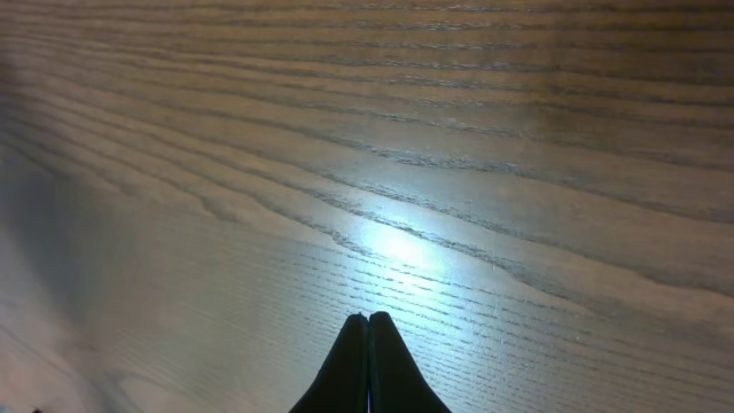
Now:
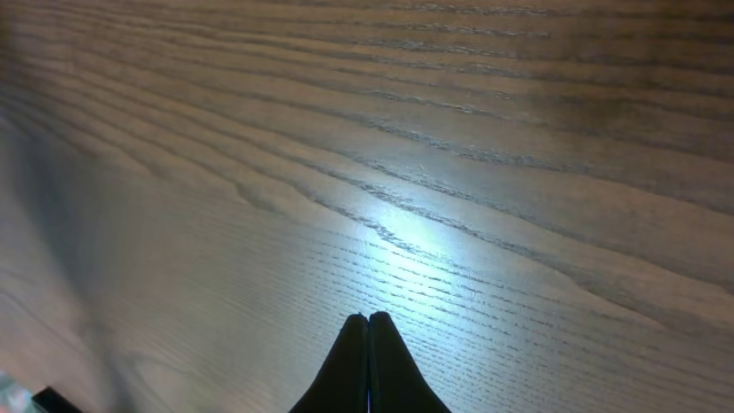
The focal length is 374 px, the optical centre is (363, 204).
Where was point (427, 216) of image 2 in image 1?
[375, 219]
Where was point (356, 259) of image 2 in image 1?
[315, 265]
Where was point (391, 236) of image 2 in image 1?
[345, 241]
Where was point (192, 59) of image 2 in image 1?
[151, 80]
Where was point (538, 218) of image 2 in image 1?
[473, 217]
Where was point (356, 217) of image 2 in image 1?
[312, 224]
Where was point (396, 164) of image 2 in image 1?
[343, 172]
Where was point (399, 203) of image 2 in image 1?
[349, 209]
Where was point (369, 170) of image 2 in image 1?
[322, 179]
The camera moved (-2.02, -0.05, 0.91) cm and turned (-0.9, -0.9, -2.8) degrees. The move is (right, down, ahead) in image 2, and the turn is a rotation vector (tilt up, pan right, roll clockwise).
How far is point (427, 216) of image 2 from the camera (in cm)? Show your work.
Match in image 1: (375, 219)
Lens distortion: small
With the camera's turn undone = (375, 219) rotated by (0.9, 0.9, 2.8) degrees = (380, 214)
Shift in x = 380 - 427 = -47 px
Pixels from centre = 380 - 363 = 17 px
Depth = (focal length · move right - pixels from centre · move ahead) / shift = (374 · (-2.02) - 17 · 0.91) / (-47) = (-755.48 - 15.47) / (-47) = -770.95 / (-47) = 16.4 cm
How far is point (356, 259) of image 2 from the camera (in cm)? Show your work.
Match in image 1: (315, 265)
Lens distortion: small
With the camera's turn undone = (315, 265) rotated by (0.9, 0.9, 2.8) degrees = (318, 257)
Shift in x = 318 - 356 = -38 px
Pixels from centre = 318 - 363 = -45 px
Depth = (focal length · move right - pixels from centre · move ahead) / shift = (374 · (-2.02) - (-45) · 0.91) / (-38) = (-755.48 - (-40.95)) / (-38) = -714.53 / (-38) = 18.8 cm
